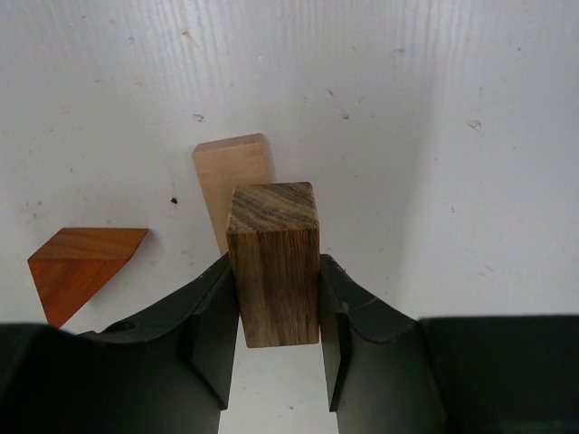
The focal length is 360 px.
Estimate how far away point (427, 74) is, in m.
0.15
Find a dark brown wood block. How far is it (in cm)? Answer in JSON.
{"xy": [272, 225], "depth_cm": 10.9}
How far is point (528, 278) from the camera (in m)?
0.20
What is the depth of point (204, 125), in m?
0.15
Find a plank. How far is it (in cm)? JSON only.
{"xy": [228, 163], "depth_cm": 14.6}
